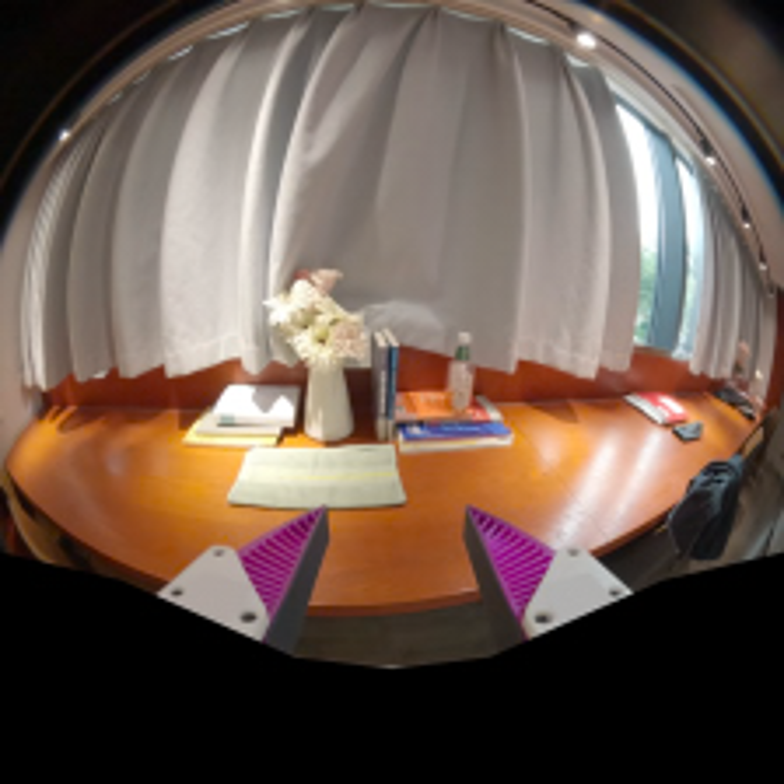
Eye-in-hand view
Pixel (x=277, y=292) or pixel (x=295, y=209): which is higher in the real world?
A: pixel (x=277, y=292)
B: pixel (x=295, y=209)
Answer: B
